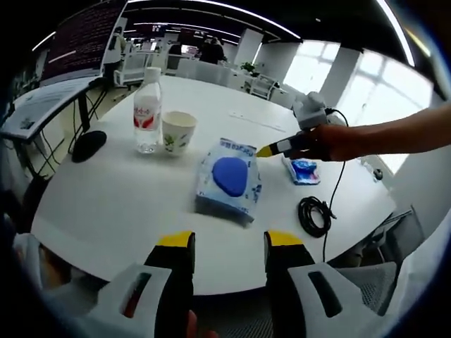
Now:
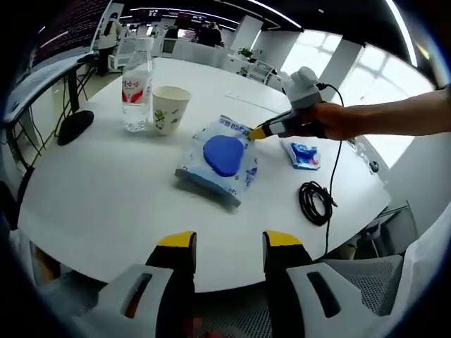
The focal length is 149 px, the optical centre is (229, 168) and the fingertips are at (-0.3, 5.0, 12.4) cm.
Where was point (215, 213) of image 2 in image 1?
[224, 228]
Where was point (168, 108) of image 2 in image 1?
[177, 133]
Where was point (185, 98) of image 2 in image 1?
[192, 125]
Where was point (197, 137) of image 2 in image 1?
[206, 162]
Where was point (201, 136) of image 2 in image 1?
[208, 160]
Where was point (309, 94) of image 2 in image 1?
[315, 115]
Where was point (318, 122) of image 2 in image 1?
[323, 141]
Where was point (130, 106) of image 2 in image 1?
[141, 131]
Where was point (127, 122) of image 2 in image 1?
[139, 143]
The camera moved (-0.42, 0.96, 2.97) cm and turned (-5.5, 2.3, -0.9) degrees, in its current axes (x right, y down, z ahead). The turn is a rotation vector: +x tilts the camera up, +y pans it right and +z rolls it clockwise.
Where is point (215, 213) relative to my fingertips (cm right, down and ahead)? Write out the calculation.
In image 1: (224, 228)
Lens distortion: small
Without the rotation = (224, 228) rotated by (5.5, -2.3, 0.9) degrees = (217, 212)
Shift in x = 217 − 215 = 2 px, too small to triangulate
Depth by eye ≈ 19.9 cm
Right of the camera ≈ -2.0 cm
Down from the camera ≈ 6.3 cm
From the fingertips = (right, down, depth) − fingertips = (-2.0, 6.3, 19.9) − (-0.3, 5.0, 12.4) = (-1.7, 1.3, 7.5) cm
Between the fingers? no
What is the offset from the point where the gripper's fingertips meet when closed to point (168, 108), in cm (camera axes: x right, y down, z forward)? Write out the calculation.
In image 1: (177, 133)
Lens distortion: too large to triangulate
Depth by eye ≈ 21.8 cm
Right of the camera ≈ -10.2 cm
Down from the camera ≈ -10.0 cm
From the fingertips = (right, down, depth) − fingertips = (-10.2, -10.0, 21.8) − (-0.3, 5.0, 12.4) = (-9.9, -15.0, 9.4) cm
Between the fingers? no
